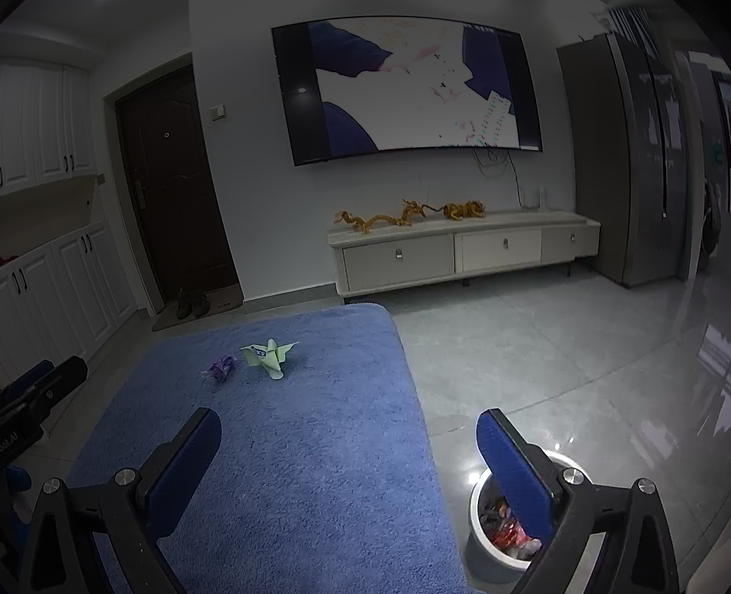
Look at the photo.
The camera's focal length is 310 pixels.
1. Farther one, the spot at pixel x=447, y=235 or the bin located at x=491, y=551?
the spot at pixel x=447, y=235
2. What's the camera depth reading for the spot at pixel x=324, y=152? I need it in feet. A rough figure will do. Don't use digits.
five feet
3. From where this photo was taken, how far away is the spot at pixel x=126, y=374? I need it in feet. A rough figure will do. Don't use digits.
four feet
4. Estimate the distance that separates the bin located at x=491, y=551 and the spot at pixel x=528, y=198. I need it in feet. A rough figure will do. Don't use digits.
seven feet
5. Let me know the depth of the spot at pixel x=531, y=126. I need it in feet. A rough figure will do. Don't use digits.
five feet
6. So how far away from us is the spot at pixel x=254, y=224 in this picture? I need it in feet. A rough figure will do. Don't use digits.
five feet
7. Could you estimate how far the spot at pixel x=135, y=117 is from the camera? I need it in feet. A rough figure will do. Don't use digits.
five feet
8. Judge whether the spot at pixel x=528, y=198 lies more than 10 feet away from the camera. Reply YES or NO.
NO
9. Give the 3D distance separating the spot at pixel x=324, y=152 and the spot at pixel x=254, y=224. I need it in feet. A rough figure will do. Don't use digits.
two feet
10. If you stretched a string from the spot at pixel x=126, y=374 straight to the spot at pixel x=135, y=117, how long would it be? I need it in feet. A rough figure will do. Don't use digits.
seven feet
